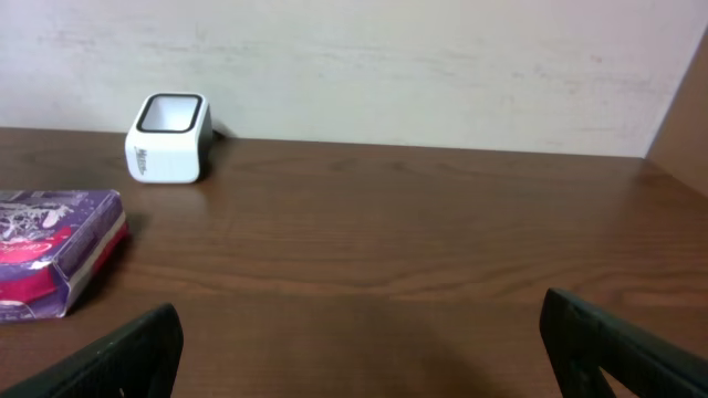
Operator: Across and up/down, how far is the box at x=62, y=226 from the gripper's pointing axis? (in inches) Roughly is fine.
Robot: left: 9, then down: 3
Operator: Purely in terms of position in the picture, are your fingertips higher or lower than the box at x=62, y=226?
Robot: lower
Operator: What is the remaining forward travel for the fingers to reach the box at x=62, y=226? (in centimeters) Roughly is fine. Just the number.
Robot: 18
